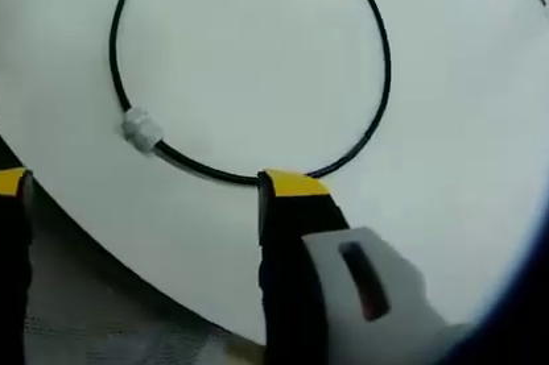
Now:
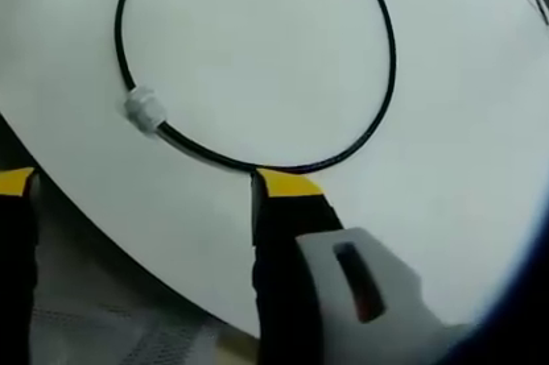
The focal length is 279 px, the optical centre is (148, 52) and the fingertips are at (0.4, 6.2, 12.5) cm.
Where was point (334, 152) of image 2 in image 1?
[332, 159]
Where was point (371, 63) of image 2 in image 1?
[365, 66]
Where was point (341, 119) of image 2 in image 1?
[337, 125]
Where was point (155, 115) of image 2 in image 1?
[151, 134]
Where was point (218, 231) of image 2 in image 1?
[218, 243]
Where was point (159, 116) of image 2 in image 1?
[155, 135]
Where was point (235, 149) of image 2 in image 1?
[230, 164]
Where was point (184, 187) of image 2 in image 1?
[182, 204]
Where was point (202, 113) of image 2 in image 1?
[197, 127]
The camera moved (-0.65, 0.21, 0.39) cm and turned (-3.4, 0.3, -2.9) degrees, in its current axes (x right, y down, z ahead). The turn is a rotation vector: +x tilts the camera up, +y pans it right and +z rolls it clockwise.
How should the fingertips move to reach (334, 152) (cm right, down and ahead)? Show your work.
Match in image 1: (332, 159)
Lens distortion: too large to triangulate
Depth ≈ 16.4 cm
Right of the camera ≈ 13.8 cm
Down from the camera ≈ 7.4 cm
Offset = (right, down, depth) - fingertips = (13.8, 7.4, 16.4) - (0.4, 6.2, 12.5) = (13.4, 1.2, 3.9) cm
Between the fingers? no
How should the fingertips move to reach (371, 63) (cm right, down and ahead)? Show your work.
Match in image 1: (365, 66)
Lens distortion: too large to triangulate
Depth ≈ 19.2 cm
Right of the camera ≈ 20.1 cm
Down from the camera ≈ 1.0 cm
Offset = (right, down, depth) - fingertips = (20.1, 1.0, 19.2) - (0.4, 6.2, 12.5) = (19.7, -5.2, 6.7) cm
Between the fingers? no
